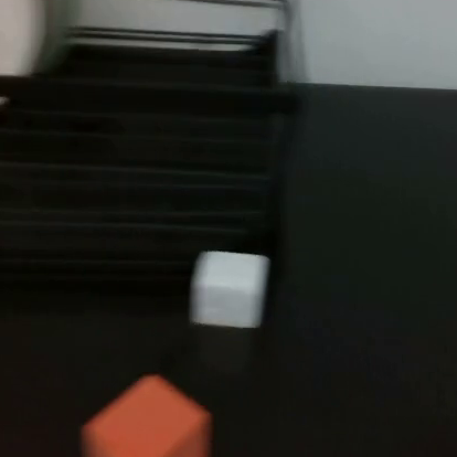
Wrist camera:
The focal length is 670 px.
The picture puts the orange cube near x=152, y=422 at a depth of 295 millimeters.
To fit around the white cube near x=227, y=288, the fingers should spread 42 millimeters.
